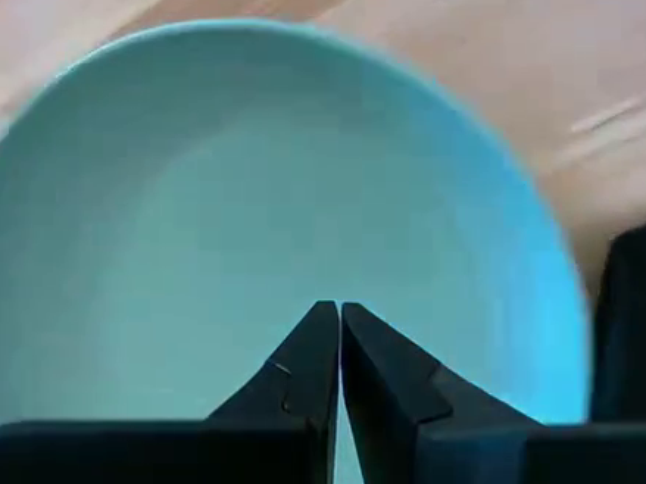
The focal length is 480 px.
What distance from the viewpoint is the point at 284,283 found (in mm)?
160

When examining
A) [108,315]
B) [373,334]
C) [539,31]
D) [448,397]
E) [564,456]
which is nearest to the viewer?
[564,456]

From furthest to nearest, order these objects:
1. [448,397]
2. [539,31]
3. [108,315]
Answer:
[108,315] > [539,31] > [448,397]

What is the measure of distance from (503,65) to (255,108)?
0.075 meters

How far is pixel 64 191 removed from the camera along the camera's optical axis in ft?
0.504

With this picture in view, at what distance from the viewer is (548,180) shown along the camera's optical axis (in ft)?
0.480

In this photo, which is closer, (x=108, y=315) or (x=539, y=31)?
(x=539, y=31)

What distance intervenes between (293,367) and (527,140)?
0.109m

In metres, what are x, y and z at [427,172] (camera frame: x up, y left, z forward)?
(0.021, -0.031, 0.146)

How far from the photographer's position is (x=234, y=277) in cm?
16.2

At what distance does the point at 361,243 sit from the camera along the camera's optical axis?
15.4cm

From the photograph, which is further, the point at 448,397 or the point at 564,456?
the point at 448,397

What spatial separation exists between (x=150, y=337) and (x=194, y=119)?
0.259 ft

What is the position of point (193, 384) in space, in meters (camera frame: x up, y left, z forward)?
(-0.052, 0.047, 0.170)

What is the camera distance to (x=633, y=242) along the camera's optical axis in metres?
0.146

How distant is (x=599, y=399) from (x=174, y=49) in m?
0.173

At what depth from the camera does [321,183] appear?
15.2cm

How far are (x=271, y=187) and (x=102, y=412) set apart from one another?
10.3 centimetres

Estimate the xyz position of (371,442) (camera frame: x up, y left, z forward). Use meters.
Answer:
(-0.033, -0.008, 0.079)

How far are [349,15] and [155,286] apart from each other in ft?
0.360

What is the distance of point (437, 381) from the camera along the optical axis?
0.069 meters

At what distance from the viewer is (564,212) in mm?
148
